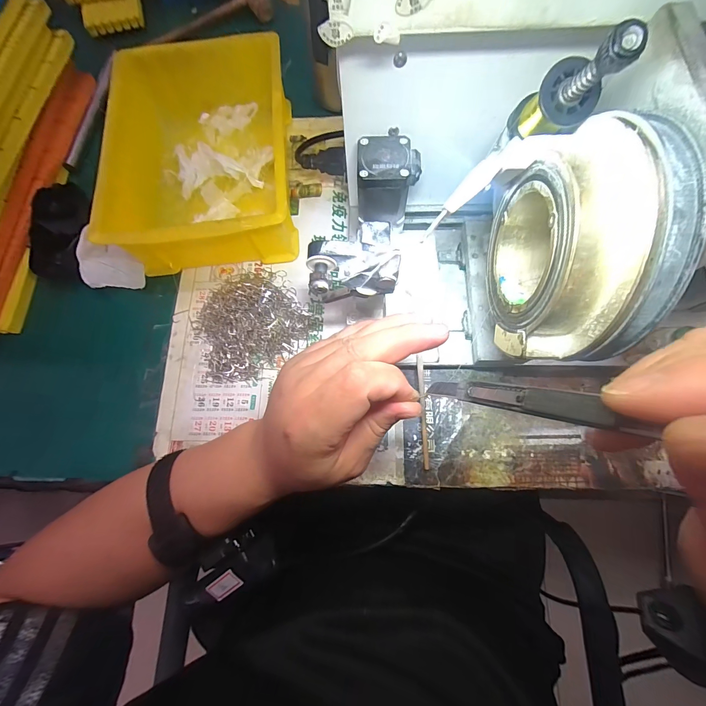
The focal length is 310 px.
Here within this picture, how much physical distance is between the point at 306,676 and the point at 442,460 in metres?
0.182

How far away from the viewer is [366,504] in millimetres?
421

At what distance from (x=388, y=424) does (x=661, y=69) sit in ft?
0.681

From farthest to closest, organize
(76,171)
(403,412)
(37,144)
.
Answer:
(76,171) > (37,144) > (403,412)

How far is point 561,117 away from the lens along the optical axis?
5.85 inches

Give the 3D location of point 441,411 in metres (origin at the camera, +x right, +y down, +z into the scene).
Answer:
(0.083, 0.055, 0.295)

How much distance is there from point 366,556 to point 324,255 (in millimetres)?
378

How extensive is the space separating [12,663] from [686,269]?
411 millimetres

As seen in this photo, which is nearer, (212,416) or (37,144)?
(212,416)

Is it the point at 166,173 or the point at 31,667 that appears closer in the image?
the point at 31,667

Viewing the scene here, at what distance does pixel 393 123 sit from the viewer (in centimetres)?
24.9

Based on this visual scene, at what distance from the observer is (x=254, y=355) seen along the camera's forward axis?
314 millimetres

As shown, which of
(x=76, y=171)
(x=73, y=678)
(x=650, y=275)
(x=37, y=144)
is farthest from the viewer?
(x=76, y=171)

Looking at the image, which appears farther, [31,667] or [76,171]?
[76,171]

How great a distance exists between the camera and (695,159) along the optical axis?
119 millimetres

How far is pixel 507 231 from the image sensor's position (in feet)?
0.663

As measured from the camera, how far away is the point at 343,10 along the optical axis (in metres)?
0.154

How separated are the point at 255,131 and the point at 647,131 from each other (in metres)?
0.375

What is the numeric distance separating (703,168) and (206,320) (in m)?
0.356

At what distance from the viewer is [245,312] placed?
32.1 cm

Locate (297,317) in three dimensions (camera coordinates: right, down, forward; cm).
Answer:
(-5.8, -3.7, 32.7)

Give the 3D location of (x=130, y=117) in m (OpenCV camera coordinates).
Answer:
(-0.237, -0.251, 0.335)

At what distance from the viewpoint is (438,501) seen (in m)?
0.430
